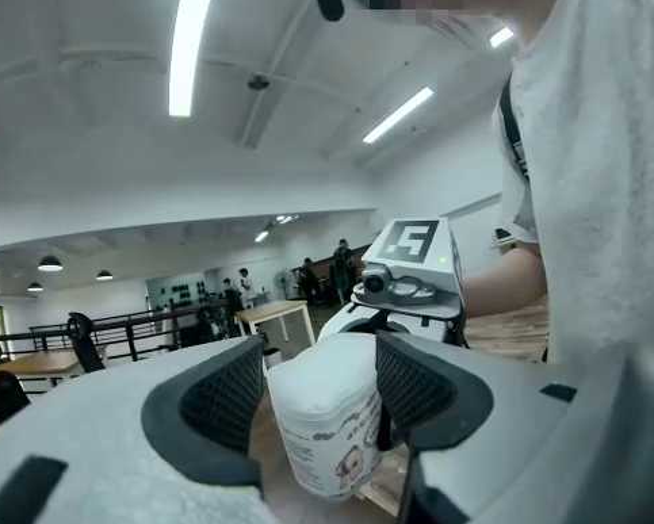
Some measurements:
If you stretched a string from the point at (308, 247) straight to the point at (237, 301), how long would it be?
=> About 242 centimetres apart.
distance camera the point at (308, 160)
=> Depth: 344 centimetres.
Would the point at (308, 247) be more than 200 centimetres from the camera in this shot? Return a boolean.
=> True
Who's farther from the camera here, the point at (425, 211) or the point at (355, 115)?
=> Farther: the point at (425, 211)
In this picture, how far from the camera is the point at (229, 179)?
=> Maybe 259 centimetres.
